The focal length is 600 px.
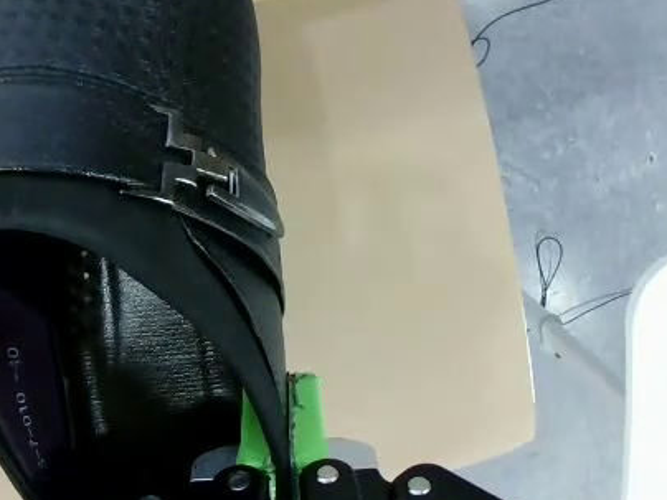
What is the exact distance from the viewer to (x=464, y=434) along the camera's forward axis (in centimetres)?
49.4

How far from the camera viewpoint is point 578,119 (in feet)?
4.455

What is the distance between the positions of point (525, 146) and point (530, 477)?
3.143ft

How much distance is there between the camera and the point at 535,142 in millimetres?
1362

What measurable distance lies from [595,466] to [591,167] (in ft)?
2.988

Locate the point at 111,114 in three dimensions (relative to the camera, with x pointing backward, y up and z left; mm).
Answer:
(-97, 23, 38)

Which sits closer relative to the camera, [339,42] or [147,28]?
[147,28]

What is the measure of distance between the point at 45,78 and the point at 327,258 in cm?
34.5

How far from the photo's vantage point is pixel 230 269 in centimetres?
10.8

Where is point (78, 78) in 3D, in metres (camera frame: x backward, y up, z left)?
(-0.097, 0.030, 0.045)

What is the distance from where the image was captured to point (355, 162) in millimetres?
417

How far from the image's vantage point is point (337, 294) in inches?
17.44

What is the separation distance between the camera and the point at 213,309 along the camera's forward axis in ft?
0.336

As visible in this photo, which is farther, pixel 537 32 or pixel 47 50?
pixel 537 32

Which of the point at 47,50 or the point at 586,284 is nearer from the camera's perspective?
the point at 47,50

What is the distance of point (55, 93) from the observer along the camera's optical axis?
9.4cm

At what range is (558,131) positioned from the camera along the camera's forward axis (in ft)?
4.466

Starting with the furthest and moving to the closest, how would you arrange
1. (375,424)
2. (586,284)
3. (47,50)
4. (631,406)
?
(586,284) → (631,406) → (375,424) → (47,50)

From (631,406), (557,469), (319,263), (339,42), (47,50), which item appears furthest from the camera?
(557,469)

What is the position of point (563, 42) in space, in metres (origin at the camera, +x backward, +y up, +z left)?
(-1.299, 0.484, -0.554)

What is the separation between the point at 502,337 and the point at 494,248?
77mm

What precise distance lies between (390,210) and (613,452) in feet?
5.265

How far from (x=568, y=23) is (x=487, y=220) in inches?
42.72
